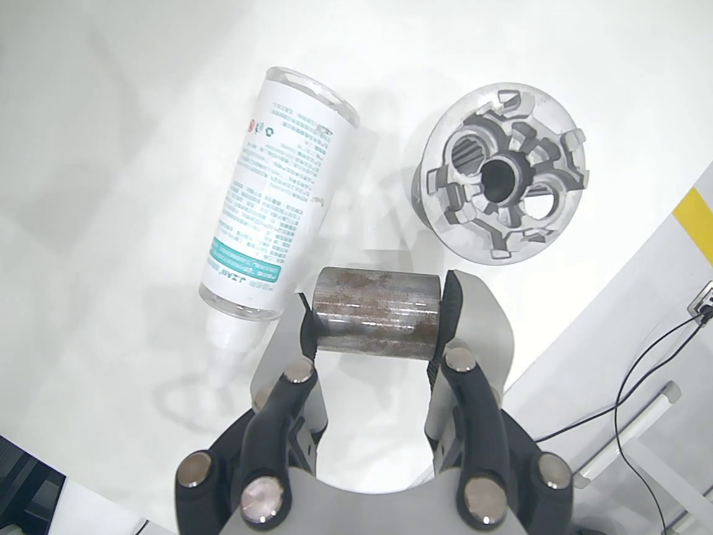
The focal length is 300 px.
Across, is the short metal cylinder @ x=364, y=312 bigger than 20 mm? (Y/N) Y
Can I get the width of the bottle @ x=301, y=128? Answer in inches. 1.4 in or so.
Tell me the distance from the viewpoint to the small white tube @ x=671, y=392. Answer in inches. 35.0 in or so.
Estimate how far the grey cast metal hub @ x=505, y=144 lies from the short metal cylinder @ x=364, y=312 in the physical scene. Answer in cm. About 7.6 cm.
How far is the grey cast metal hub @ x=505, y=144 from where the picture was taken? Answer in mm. Close to 96 mm.
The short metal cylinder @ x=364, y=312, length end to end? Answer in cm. Roughly 4.6 cm.
